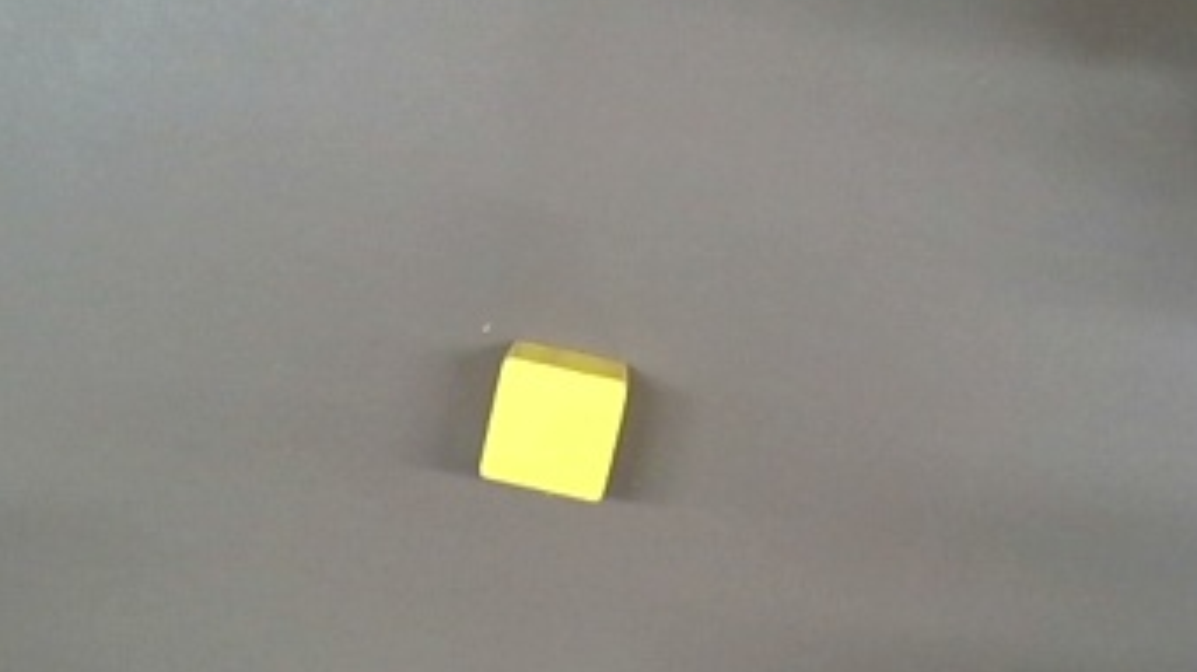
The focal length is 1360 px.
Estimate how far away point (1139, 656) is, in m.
0.588
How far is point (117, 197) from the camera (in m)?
0.566
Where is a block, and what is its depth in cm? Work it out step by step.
Position in the image: (547, 425)
Opposite edges: (541, 491), (570, 350)
Size in pixels = √((570 - 541)² + (491 - 350)²) = 144 px
Actual size ≈ 5.7 cm
Distance from the camera = focal length × actual size / size in pixels = 1360 × 5.7 / 144 = 53.8 cm
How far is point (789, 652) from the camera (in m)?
0.590
